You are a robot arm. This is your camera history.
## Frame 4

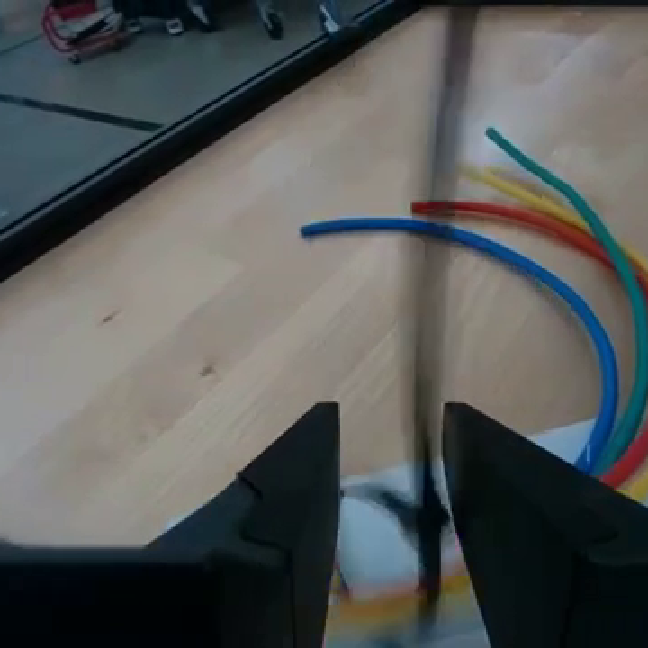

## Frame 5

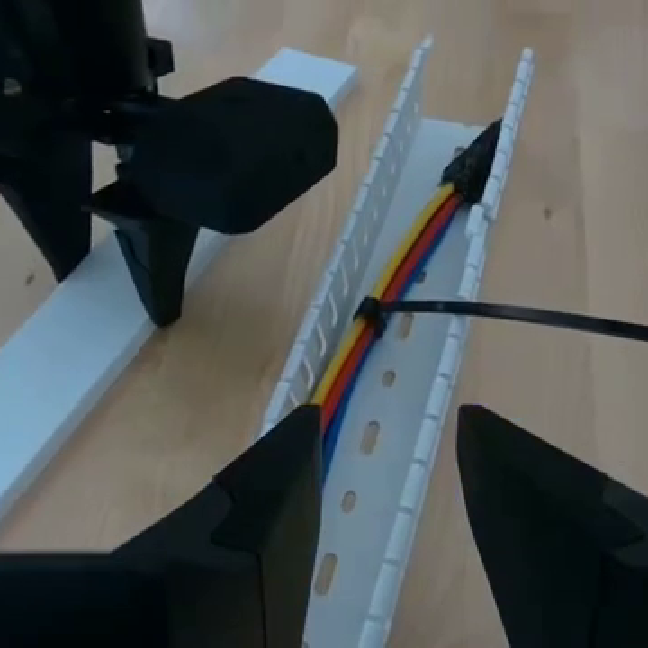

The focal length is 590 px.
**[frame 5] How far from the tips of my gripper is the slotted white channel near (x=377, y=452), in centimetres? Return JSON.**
{"result_cm": 10.7}

